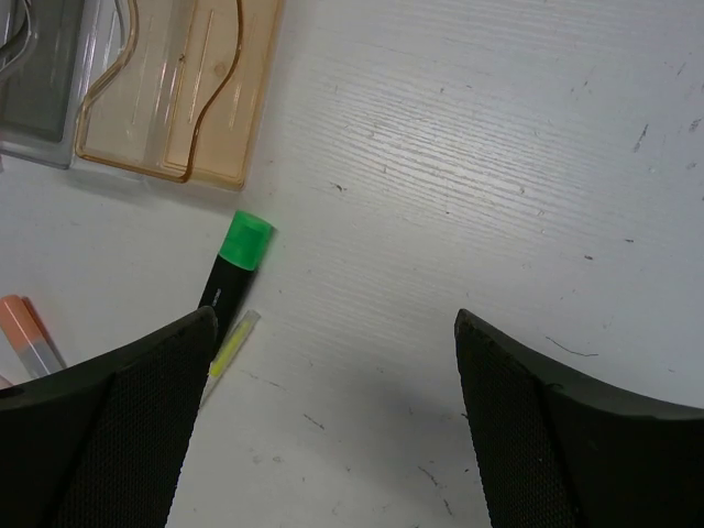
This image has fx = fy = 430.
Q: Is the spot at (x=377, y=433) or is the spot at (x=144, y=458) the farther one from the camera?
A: the spot at (x=377, y=433)
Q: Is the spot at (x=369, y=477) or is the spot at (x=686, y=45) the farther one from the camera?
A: the spot at (x=369, y=477)
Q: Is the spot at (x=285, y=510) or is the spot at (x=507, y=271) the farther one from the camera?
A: the spot at (x=285, y=510)
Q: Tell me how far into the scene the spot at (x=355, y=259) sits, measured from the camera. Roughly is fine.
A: ~27 centimeters
